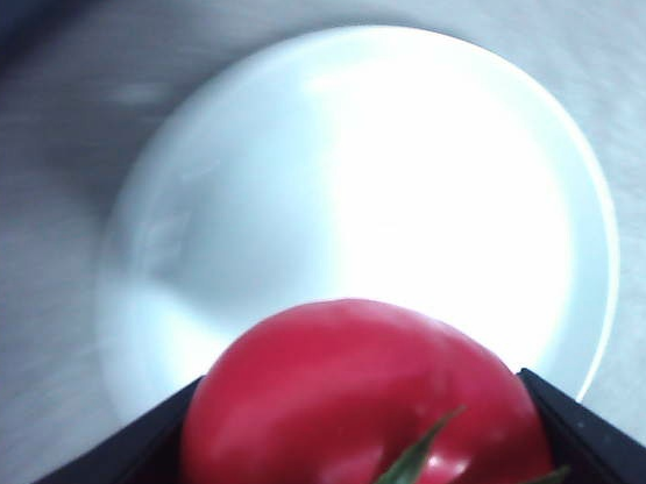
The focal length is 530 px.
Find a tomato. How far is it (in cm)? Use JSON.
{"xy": [317, 399], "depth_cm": 8.1}
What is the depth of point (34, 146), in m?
0.179
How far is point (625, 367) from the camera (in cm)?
24.0
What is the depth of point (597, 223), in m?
0.209
